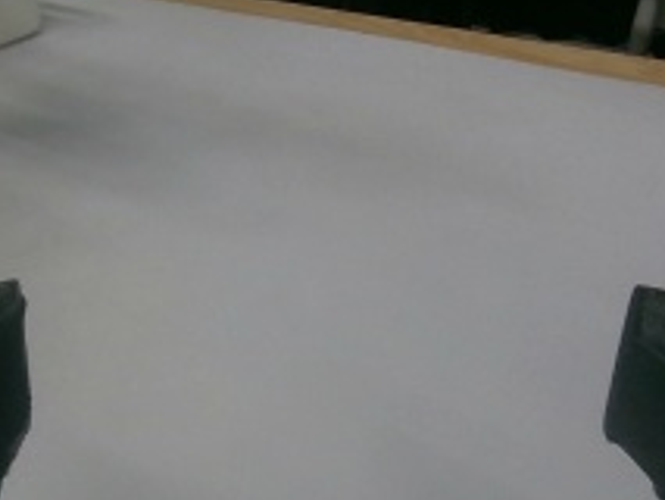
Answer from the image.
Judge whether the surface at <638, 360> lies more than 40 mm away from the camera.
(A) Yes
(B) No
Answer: A
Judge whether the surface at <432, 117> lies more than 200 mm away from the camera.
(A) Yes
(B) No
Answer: A
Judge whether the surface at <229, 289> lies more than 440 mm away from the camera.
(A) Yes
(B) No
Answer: B
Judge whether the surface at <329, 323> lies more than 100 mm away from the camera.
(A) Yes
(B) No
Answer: A
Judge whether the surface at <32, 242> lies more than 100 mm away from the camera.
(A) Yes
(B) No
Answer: A
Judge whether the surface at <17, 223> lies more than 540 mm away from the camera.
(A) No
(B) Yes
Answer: A
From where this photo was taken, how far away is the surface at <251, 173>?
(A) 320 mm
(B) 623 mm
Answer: A
